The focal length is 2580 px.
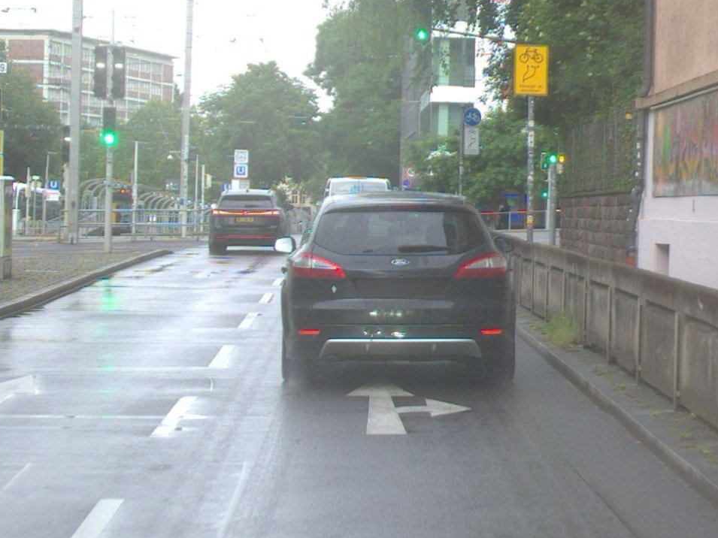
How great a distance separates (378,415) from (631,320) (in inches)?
146

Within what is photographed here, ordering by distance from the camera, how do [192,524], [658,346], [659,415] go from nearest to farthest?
[192,524], [659,415], [658,346]

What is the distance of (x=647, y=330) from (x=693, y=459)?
5577 mm

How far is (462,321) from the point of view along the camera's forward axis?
18.7 meters

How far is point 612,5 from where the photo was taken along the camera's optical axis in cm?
4298

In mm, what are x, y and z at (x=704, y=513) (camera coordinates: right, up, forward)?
(1607, -1130, 11941)

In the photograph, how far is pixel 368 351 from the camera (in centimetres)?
1877

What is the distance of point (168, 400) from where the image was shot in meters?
17.9

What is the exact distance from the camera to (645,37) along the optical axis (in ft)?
140

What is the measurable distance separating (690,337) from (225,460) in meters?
3.74

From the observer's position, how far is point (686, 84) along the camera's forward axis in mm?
34321

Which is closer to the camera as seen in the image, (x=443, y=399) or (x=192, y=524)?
(x=192, y=524)

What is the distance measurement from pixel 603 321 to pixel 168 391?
5611 millimetres

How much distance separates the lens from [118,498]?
1235cm

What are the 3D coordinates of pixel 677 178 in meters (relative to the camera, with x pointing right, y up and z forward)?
(4.36, 1.23, 35.11)

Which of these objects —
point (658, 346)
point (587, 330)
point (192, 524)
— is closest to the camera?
point (192, 524)

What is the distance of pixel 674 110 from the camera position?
3541 cm

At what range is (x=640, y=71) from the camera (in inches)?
1571

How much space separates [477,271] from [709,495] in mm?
6316

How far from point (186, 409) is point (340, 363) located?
1796 mm

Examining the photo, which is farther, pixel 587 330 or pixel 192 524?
pixel 587 330

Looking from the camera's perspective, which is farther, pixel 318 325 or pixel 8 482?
pixel 318 325

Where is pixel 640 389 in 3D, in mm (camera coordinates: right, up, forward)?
(1938, -825, 17719)
